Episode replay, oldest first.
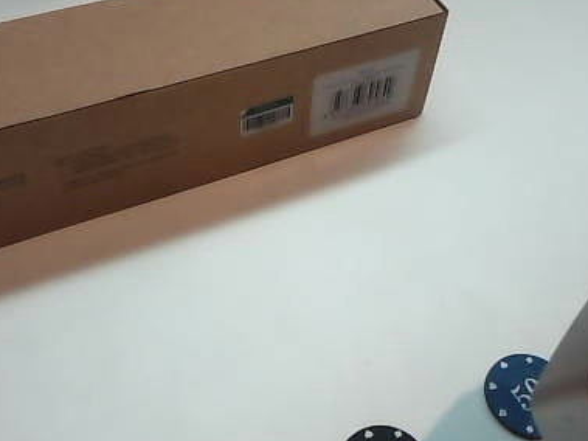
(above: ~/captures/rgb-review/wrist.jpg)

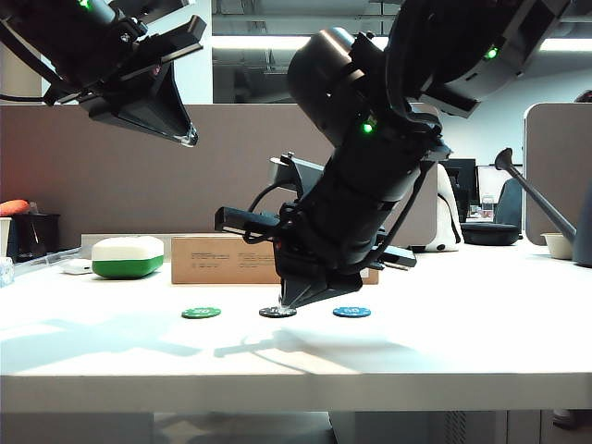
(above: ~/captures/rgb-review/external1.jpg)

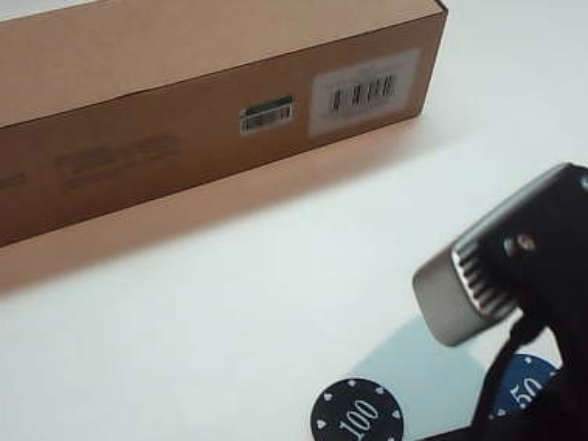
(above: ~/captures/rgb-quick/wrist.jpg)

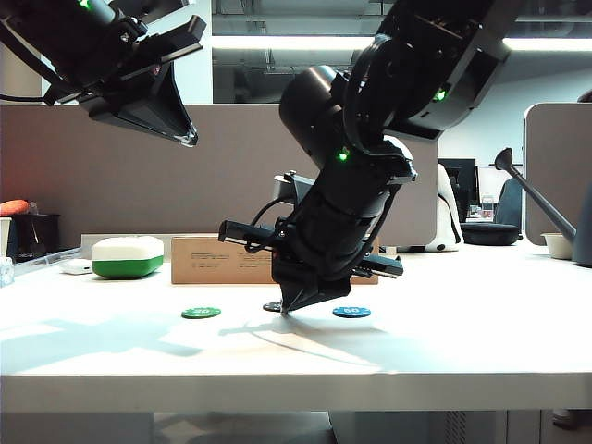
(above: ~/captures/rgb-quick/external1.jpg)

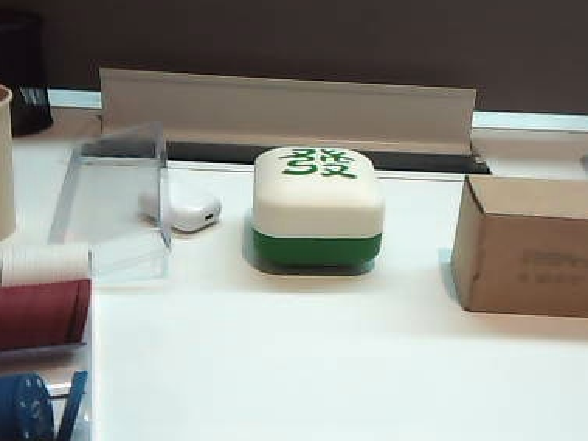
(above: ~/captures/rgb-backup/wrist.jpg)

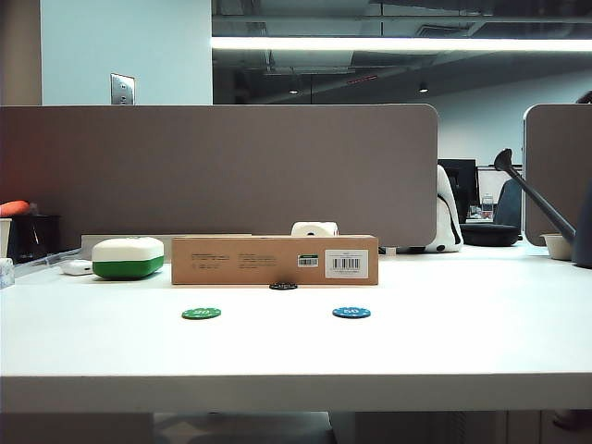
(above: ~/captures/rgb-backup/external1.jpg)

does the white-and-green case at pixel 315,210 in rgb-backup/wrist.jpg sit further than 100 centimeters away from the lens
Nope
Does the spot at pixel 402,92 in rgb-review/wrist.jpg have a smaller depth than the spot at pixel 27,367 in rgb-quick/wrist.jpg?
Nope
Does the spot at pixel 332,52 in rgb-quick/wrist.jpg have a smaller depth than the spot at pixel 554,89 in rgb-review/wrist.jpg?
Yep
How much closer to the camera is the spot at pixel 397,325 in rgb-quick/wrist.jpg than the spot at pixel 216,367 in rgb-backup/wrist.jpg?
6.2 centimeters
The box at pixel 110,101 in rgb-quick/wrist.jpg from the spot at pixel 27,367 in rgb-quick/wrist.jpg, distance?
11.4 centimeters
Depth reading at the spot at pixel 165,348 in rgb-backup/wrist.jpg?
39.0 centimeters
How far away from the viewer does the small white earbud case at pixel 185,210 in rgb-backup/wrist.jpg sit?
51.0 centimeters
